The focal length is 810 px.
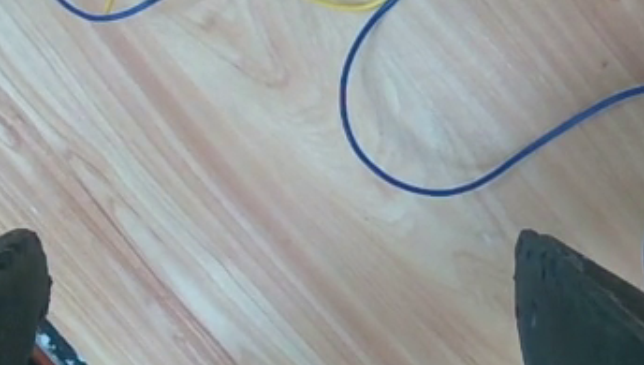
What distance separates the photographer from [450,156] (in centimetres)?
24.5

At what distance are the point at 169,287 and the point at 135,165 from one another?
51 mm

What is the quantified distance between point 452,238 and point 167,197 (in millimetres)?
105

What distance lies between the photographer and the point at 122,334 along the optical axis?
332 millimetres

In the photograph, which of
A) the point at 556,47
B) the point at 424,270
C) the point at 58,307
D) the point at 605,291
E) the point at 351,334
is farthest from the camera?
the point at 58,307

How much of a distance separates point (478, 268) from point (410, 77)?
6.6 centimetres

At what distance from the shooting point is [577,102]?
22.4 cm

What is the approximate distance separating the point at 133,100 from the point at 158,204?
4.1 cm

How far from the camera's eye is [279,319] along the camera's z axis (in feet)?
0.974

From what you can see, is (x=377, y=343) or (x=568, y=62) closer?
(x=568, y=62)

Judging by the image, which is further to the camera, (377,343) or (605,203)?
(377,343)

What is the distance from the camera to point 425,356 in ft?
0.918

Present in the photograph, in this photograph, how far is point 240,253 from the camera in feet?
0.954

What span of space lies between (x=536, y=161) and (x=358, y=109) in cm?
5.6

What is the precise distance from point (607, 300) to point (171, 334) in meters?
0.240

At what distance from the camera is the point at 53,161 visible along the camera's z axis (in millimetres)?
306

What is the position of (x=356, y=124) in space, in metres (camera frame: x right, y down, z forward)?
(0.011, -0.018, 0.252)

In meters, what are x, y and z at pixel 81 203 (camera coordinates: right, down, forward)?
(-0.093, 0.008, 0.310)

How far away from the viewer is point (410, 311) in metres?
0.274

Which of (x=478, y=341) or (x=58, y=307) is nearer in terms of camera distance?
(x=478, y=341)

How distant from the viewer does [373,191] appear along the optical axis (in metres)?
0.260

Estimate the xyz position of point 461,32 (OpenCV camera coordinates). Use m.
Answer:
(0.039, -0.043, 0.228)

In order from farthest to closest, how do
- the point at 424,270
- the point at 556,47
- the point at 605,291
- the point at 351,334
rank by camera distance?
1. the point at 351,334
2. the point at 424,270
3. the point at 556,47
4. the point at 605,291
